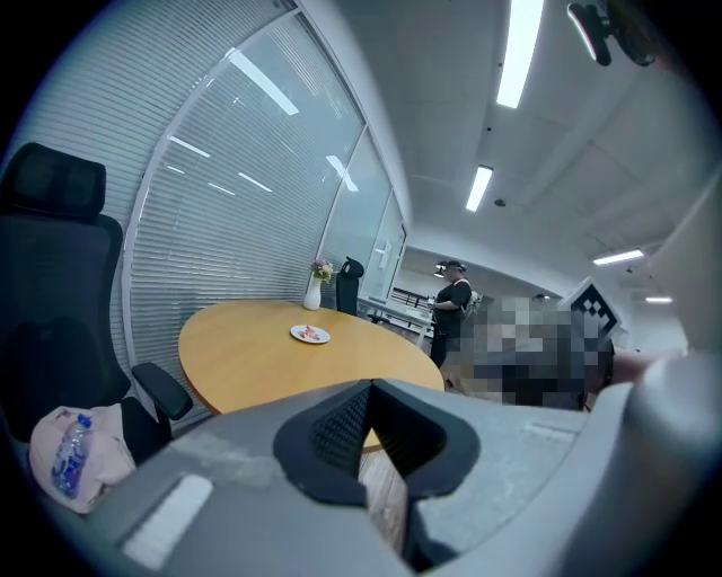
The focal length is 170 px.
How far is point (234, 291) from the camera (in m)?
0.737
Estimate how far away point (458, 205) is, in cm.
309.6
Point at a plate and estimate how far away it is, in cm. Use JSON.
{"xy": [296, 334], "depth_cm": 57.0}
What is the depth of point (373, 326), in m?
1.031
